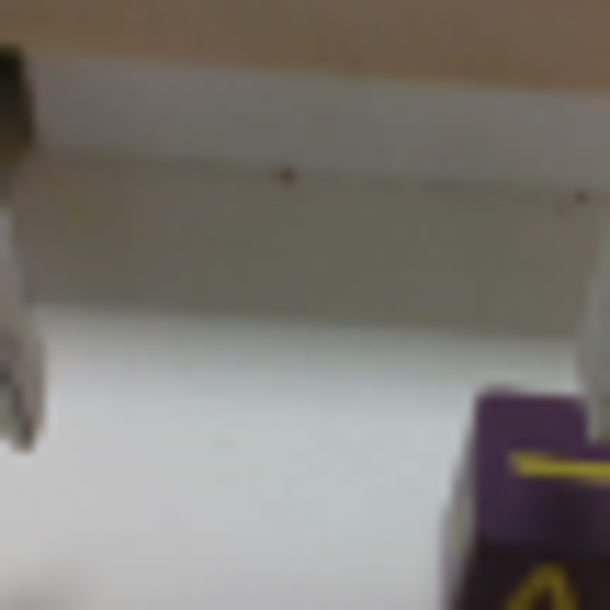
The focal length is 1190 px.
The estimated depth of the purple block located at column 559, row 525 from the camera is 8 inches.
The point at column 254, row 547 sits 9 inches from the camera.
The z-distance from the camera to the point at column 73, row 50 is 10 inches.
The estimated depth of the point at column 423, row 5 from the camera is 9 inches.
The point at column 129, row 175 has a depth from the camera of 12 inches.
